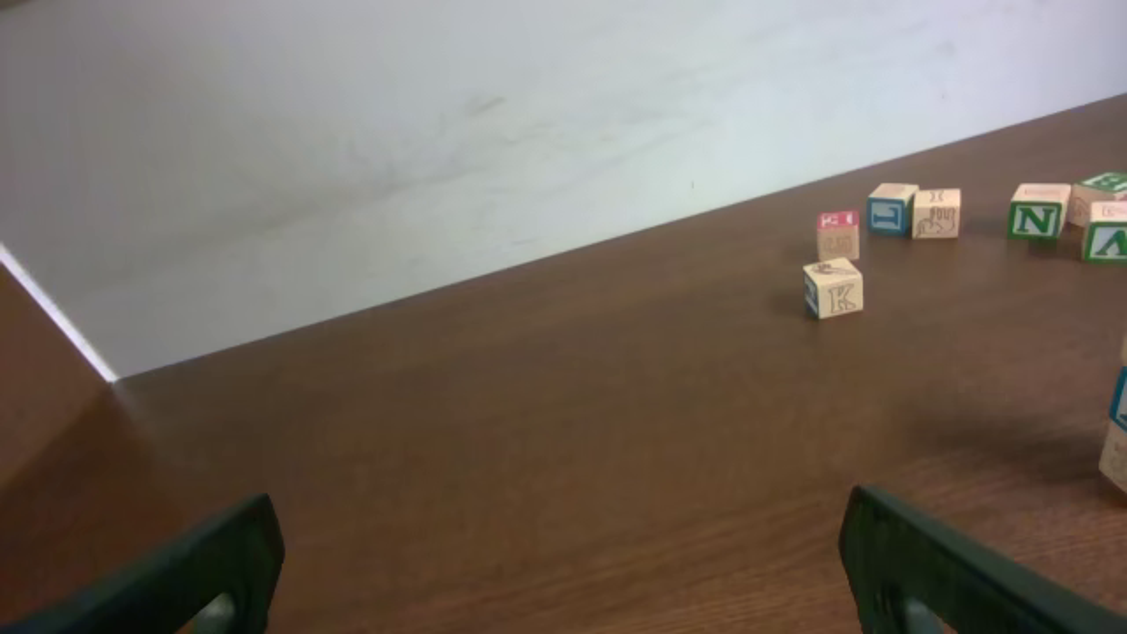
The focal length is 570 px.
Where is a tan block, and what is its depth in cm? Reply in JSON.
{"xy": [937, 210], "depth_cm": 43.9}
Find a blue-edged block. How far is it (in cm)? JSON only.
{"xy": [886, 212], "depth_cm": 47.3}
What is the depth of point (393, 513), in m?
0.358
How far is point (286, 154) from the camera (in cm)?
55.8
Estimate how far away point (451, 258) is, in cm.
62.4
